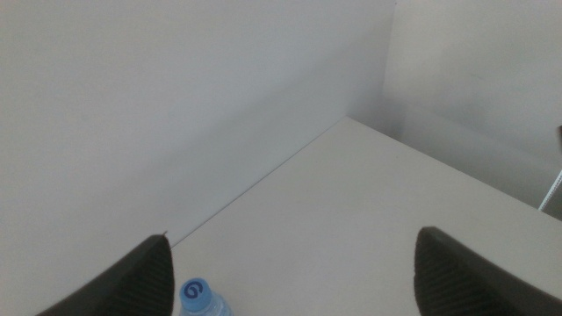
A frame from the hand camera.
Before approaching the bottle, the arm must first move 3.3 inches left and 8.7 inches down.
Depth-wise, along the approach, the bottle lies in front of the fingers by 9.3 inches.
